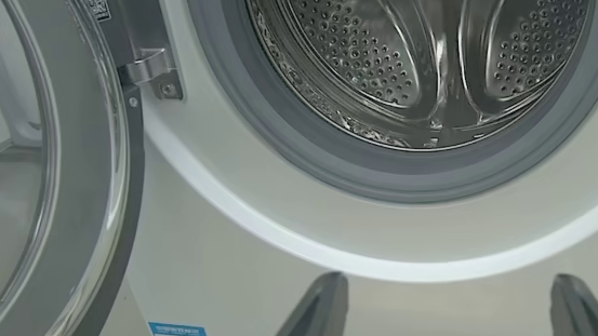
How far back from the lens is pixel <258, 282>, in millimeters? 548 mm.
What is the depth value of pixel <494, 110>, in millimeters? 433 mm.
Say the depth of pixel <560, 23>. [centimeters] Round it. 37 cm.
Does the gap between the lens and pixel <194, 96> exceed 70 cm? Nope.
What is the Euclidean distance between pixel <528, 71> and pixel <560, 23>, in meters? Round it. 0.05 m.
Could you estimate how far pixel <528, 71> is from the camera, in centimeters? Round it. 40 cm.
